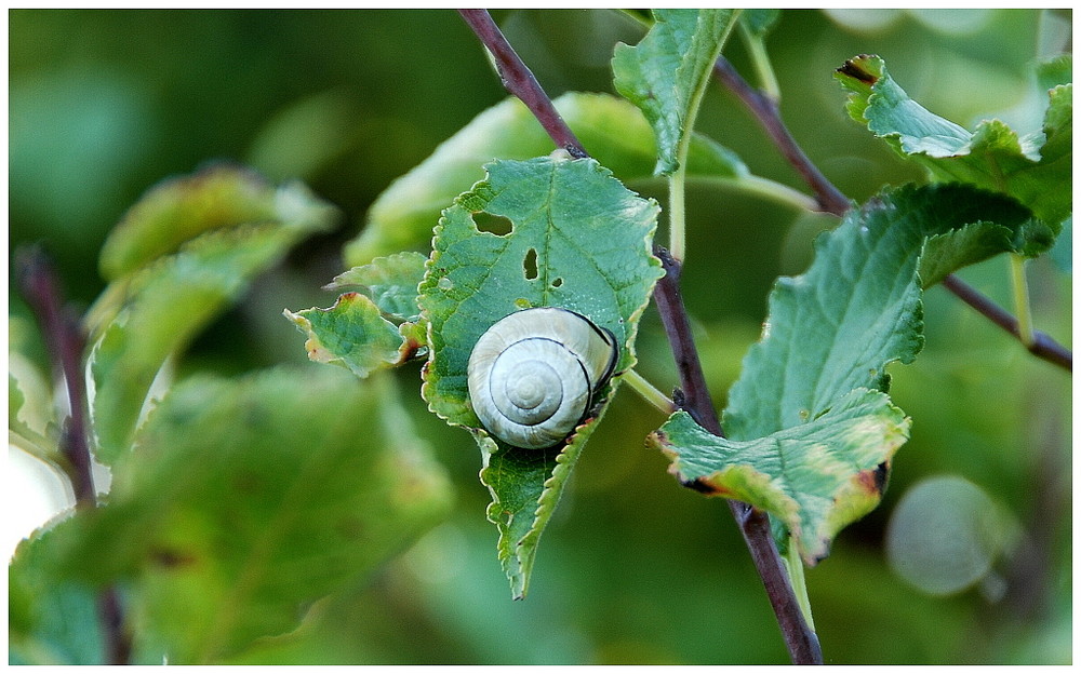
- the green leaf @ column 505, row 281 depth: 8.3 in.
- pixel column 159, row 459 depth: 9.0 in.
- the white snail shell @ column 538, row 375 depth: 8.7 in.
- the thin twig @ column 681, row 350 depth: 8.0 in.
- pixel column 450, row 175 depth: 10.7 in.
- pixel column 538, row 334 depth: 8.6 in.
